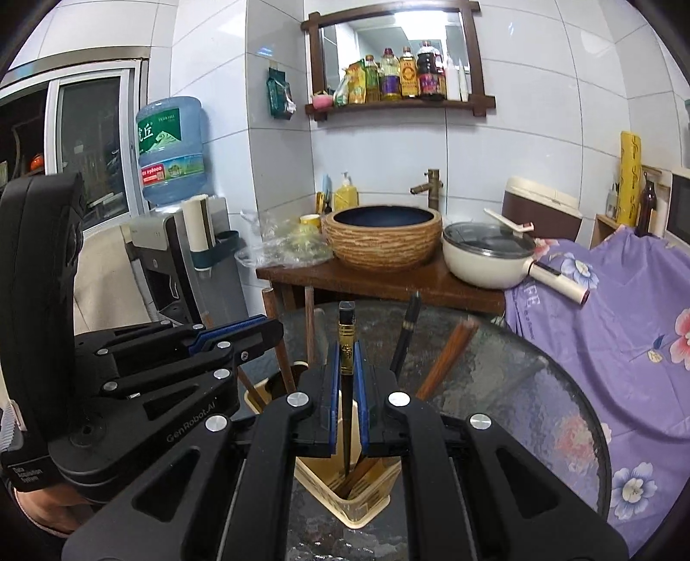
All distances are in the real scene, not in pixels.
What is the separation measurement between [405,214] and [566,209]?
606 millimetres

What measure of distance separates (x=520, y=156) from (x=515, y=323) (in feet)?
2.188

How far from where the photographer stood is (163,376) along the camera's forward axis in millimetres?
83

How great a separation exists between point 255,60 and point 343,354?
102.6cm

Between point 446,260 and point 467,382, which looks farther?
point 446,260

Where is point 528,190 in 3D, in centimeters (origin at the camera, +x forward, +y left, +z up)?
(65.5, -57.5, 27.7)

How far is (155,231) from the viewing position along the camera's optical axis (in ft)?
2.309

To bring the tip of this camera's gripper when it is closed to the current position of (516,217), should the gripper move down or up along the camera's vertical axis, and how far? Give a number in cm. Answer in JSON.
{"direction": "up", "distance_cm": 23.1}

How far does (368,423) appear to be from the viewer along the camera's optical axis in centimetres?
7.3

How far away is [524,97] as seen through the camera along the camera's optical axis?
657mm

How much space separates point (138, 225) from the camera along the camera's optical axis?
74.9cm

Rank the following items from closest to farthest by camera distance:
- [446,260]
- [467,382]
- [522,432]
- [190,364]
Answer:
1. [190,364]
2. [522,432]
3. [467,382]
4. [446,260]

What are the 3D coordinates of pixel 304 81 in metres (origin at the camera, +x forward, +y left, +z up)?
(0.941, 0.183, 0.885)

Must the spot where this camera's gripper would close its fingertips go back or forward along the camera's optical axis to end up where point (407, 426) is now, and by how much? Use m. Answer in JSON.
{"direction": "back", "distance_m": 0.061}

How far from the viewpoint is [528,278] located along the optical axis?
0.592 meters

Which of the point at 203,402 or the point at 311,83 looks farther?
the point at 311,83

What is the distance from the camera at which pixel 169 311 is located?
3.064 feet

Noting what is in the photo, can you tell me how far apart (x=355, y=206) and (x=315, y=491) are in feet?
3.084

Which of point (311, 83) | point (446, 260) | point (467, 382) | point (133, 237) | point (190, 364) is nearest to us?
point (190, 364)

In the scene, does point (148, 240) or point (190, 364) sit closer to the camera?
point (190, 364)

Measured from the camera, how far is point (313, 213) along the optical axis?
3.910 ft

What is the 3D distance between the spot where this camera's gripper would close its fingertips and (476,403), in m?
0.342

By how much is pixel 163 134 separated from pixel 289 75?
56.2 cm

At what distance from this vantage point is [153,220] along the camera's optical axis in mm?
705

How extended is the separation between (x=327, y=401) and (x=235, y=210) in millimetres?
961

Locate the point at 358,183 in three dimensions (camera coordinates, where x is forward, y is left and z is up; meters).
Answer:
(1.099, -0.057, 0.411)

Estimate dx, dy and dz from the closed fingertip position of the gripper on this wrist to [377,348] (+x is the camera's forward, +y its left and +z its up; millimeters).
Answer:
(370, -63, -99)
